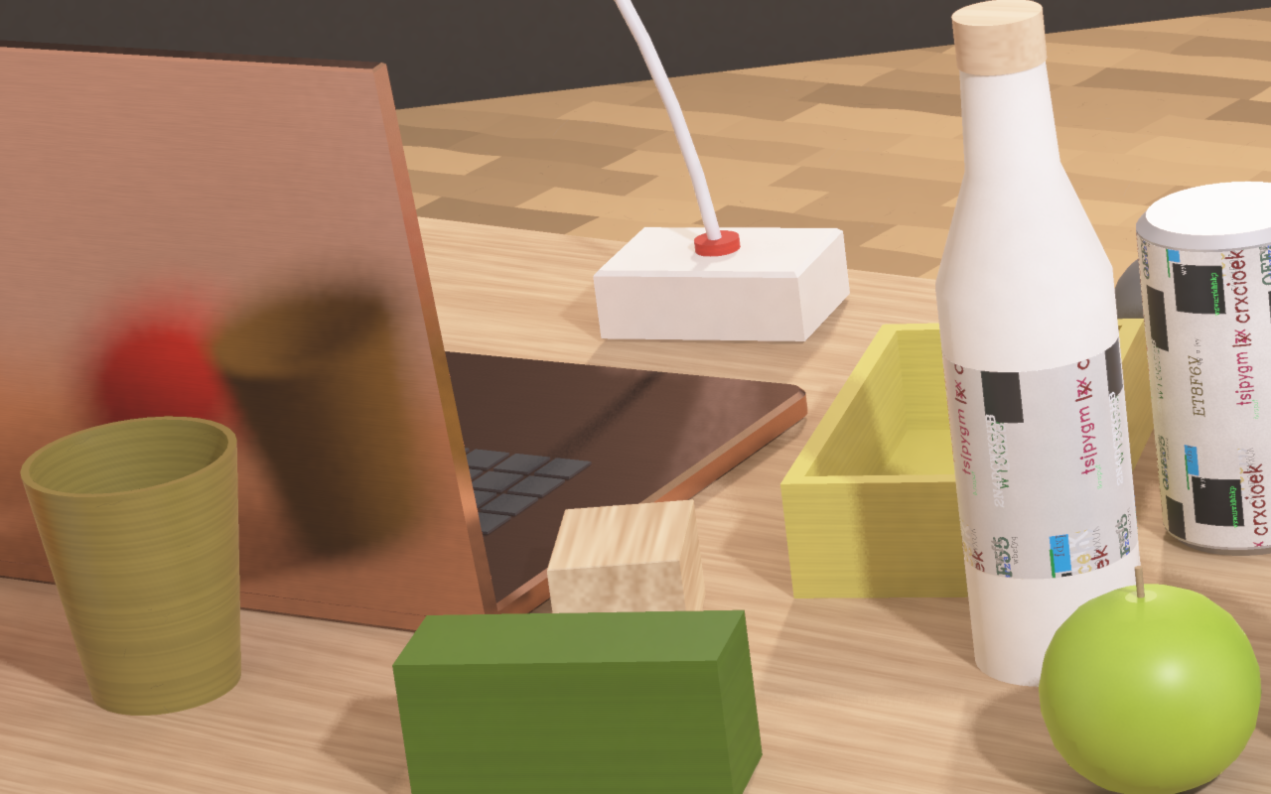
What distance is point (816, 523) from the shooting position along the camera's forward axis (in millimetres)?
1794

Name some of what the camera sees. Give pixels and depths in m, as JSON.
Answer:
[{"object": "block", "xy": [579, 704], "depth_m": 1.645}]

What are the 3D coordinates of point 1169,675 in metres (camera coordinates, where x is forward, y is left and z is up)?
(1.578, -0.168, -0.088)

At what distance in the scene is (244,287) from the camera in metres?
1.787

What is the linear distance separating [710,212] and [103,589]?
1.380 feet

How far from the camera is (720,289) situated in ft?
6.779

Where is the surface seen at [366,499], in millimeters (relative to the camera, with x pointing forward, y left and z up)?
(1802, 97, -37)

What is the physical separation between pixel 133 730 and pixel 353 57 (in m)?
3.072

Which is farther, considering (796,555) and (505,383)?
(505,383)

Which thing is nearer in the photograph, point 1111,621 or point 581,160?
point 1111,621

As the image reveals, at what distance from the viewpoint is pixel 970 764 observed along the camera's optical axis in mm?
1654

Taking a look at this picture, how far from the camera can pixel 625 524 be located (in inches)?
70.59

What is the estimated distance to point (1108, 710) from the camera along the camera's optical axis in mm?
1581

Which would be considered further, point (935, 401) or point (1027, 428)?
point (935, 401)

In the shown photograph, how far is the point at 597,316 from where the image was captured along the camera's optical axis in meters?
2.129

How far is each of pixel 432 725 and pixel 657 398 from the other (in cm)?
35.3

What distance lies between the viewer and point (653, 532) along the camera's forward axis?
1782 millimetres

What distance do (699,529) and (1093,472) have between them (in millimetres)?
239
